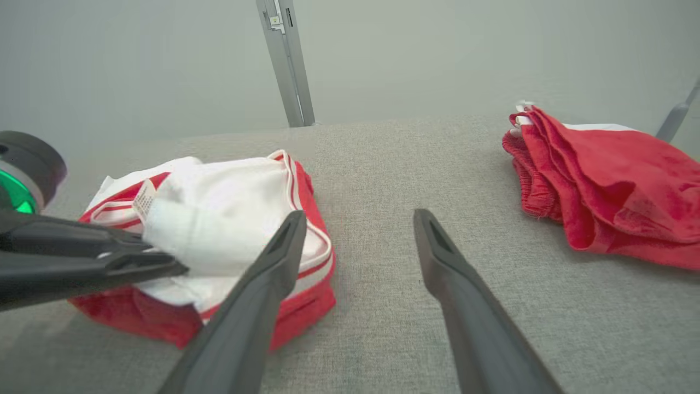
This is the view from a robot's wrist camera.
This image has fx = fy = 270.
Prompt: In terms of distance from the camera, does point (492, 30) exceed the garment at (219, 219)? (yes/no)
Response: yes

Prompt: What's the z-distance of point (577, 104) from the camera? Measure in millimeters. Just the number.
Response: 672

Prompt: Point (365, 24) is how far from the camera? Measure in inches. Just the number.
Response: 23.4

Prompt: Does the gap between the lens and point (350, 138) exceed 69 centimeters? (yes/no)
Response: no

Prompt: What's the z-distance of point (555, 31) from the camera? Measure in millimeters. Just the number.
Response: 582

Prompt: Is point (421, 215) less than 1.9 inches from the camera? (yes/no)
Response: no

